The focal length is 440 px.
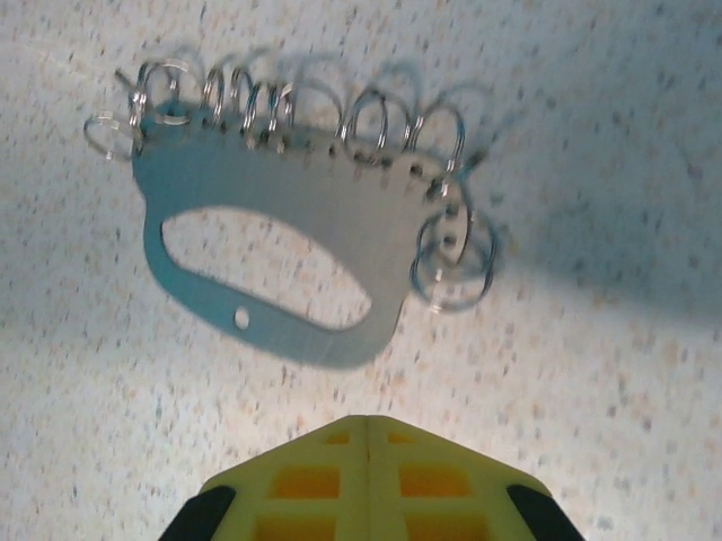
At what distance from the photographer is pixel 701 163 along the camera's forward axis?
10.8 cm

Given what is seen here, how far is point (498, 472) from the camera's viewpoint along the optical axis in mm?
66

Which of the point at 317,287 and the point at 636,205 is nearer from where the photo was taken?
the point at 636,205

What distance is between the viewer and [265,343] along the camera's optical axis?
0.170 m

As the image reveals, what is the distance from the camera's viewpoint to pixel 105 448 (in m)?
0.218

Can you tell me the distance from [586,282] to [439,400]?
2.23 inches

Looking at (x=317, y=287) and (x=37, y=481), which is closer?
(x=317, y=287)

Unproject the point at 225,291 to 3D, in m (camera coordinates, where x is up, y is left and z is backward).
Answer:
(-0.007, 0.055, -0.177)

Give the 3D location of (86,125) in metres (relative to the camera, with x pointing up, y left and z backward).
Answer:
(0.072, 0.133, -0.210)

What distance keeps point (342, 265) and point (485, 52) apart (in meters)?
0.079

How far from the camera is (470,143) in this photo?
0.432 feet

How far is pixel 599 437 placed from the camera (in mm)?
121

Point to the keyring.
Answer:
(328, 197)

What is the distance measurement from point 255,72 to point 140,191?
7.6 centimetres

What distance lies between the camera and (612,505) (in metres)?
0.120

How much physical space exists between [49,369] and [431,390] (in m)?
0.213

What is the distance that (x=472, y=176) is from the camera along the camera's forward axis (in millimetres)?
132
